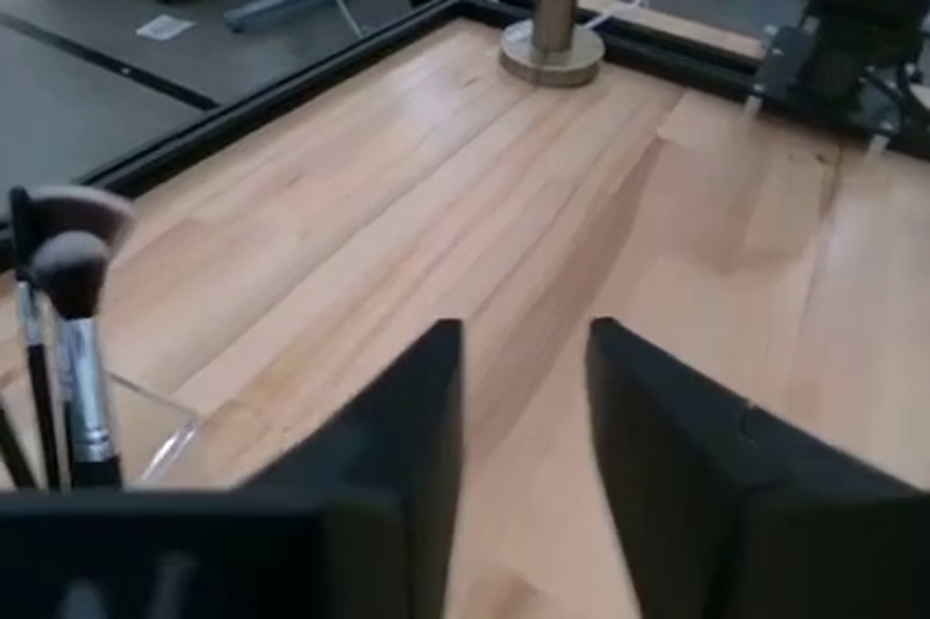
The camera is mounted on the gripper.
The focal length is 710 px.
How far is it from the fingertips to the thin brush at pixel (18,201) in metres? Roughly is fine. roughly 0.19 m
